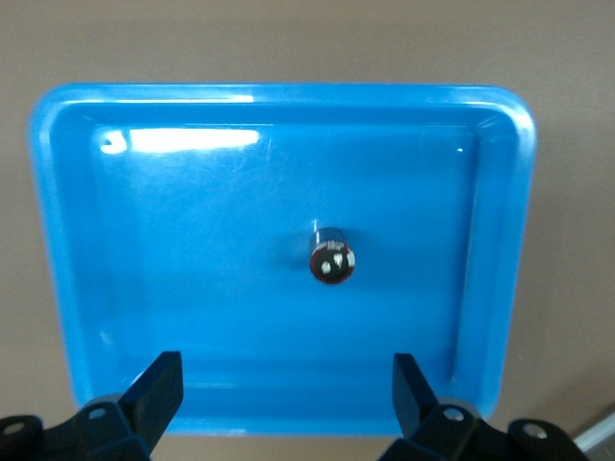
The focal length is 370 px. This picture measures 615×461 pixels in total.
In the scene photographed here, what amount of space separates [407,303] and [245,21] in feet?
0.79

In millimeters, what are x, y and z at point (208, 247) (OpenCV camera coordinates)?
(-80, 10, 290)

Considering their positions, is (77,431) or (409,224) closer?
(77,431)

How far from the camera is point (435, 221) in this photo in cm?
28.7

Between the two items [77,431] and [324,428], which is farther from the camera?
[324,428]

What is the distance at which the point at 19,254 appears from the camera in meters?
0.29

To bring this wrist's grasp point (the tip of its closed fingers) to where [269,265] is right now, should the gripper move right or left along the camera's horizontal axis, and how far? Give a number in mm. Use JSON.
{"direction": "left", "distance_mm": 22}

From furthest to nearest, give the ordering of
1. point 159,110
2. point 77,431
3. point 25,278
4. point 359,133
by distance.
point 25,278, point 359,133, point 159,110, point 77,431

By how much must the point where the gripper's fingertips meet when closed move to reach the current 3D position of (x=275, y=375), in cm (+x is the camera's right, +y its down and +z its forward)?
(-2.0, 5.8, 15.4)

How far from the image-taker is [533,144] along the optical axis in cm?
24.1

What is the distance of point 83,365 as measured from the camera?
0.28 m

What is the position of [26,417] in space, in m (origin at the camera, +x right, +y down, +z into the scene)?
(-0.079, 0.051, 0.103)

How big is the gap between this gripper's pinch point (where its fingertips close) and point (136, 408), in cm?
6.6

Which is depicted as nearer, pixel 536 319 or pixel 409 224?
pixel 409 224

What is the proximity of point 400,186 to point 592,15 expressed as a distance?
171mm

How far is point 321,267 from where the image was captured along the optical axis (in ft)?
0.80

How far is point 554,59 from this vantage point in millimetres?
260

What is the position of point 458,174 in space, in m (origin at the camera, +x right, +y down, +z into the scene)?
(0.111, -0.045, 0.278)

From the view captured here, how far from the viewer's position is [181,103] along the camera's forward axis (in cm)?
23.8

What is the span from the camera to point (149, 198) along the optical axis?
28.0cm

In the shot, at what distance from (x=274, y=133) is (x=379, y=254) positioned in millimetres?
122

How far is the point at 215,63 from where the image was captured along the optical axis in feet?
0.85

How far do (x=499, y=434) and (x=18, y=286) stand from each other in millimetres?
349

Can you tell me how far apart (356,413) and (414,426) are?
8.05 inches

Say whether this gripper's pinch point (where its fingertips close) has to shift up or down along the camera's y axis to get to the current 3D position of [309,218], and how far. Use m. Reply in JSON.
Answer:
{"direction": "up", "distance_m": 0.075}

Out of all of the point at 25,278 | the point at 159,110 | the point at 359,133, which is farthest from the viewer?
the point at 25,278

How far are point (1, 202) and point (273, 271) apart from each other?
8.43 inches
